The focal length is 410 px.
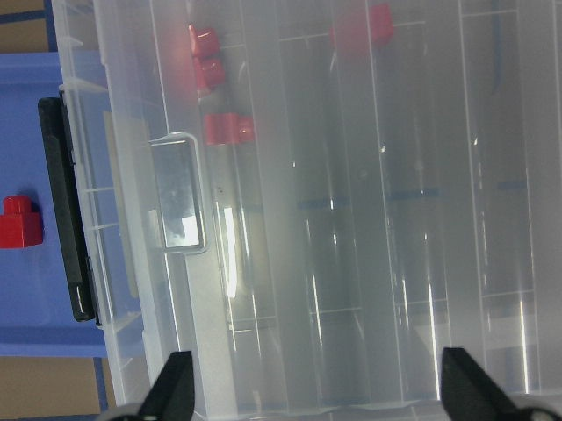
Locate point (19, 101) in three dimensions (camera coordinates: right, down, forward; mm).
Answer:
(-301, -127, 463)

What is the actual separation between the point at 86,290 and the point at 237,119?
0.186 meters

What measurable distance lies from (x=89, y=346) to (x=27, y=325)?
8.8cm

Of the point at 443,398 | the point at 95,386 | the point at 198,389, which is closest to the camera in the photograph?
the point at 443,398

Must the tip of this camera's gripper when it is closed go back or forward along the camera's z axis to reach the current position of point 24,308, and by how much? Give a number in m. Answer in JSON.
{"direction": "forward", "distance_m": 0.326}

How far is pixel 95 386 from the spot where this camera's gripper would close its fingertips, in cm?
43.7

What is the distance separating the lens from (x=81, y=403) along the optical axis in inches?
19.48

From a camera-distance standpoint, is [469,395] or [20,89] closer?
[469,395]

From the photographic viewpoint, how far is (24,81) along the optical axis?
1.506 ft

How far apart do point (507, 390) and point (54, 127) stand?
391 mm

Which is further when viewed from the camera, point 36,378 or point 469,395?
point 36,378

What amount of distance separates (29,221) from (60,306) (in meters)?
0.107

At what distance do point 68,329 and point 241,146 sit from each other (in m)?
0.359

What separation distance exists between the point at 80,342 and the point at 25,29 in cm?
36.1

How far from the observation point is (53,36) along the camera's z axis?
454 mm

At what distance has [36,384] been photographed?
49.4 centimetres

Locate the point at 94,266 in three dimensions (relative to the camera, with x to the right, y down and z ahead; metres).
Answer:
(-0.141, 0.040, 0.303)

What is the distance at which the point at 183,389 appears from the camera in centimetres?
13.2

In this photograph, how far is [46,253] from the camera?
0.480 metres

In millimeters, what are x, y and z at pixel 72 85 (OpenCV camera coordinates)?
(-150, -90, 290)

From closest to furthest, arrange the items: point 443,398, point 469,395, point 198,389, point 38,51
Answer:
point 469,395 < point 443,398 < point 198,389 < point 38,51

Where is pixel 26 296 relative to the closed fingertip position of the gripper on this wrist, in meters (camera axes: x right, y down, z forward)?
(-0.319, 0.043, 0.324)

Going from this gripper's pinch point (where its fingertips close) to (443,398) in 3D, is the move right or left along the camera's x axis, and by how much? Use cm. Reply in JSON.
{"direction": "right", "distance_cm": 4.4}

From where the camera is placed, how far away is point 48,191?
474 millimetres

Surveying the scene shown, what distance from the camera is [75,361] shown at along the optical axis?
489 millimetres

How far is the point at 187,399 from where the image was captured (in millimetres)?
137

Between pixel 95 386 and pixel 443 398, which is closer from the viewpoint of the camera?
pixel 443 398
